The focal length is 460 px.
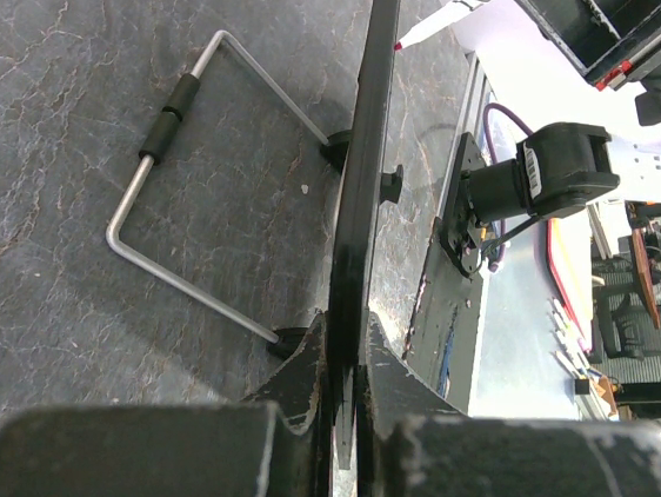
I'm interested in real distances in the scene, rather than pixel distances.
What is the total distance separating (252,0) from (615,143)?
1.225 ft

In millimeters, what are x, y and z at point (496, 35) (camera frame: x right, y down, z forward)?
(248, -316, 682)

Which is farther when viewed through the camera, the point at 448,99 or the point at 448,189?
the point at 448,99

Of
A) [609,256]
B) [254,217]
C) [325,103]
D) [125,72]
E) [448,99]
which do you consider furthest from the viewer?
[609,256]

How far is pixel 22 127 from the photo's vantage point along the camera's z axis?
181 millimetres

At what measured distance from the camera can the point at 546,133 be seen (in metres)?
0.441

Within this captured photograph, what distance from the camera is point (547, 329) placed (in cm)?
72.1

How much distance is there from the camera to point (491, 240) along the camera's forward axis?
0.561 m

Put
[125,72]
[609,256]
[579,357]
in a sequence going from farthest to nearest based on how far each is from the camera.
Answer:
[609,256] > [579,357] > [125,72]

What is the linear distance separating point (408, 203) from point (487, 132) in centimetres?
31.1

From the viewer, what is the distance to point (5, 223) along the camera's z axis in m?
0.169

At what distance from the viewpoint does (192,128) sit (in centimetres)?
24.5

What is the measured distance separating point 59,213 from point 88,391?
0.070 meters

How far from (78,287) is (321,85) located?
0.778 feet

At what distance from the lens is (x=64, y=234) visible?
0.184 meters

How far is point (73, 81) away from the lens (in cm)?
20.0

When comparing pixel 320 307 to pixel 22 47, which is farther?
pixel 320 307

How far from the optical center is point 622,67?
25.1cm

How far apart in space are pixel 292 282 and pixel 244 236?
42 mm

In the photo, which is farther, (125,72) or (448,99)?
(448,99)

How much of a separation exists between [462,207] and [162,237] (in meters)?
0.365

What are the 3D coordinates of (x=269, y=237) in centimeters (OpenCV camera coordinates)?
(-3.5, -0.6, 27.3)

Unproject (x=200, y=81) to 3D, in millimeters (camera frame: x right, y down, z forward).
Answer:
(-70, -90, 256)
